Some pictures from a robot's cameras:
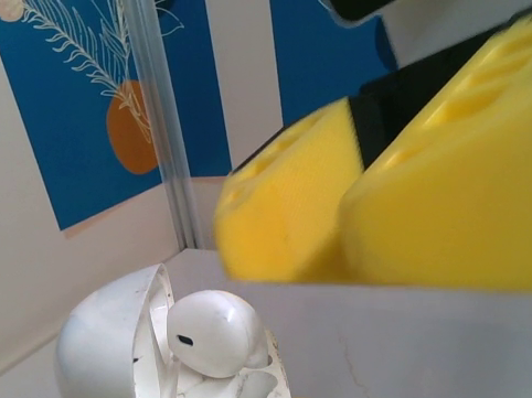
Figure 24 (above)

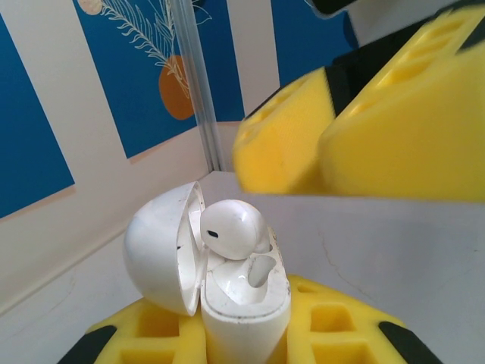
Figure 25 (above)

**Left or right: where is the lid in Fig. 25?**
Left.

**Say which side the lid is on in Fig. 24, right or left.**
Left.

